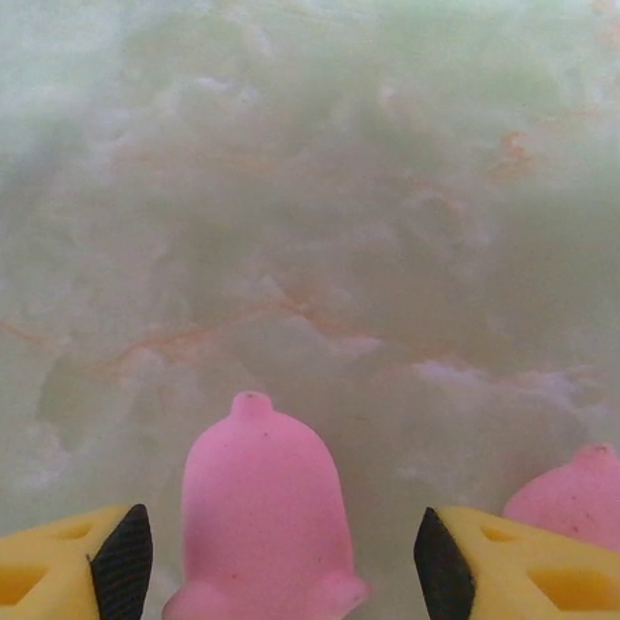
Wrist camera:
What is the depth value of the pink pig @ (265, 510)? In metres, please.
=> 0.090
